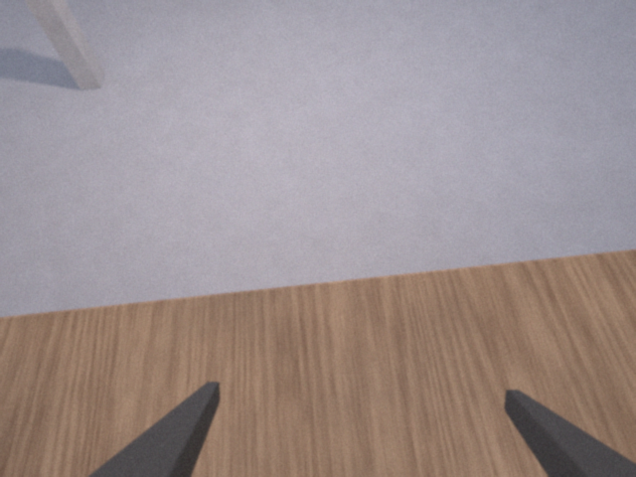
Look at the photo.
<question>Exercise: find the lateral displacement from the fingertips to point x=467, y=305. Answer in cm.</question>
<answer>5.8 cm to the right</answer>
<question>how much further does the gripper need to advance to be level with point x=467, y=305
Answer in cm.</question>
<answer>10.3 cm</answer>
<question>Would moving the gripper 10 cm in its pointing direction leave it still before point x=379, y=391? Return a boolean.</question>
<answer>false</answer>
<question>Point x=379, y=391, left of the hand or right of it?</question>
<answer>right</answer>
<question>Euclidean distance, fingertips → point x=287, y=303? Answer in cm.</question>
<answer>11.1 cm</answer>
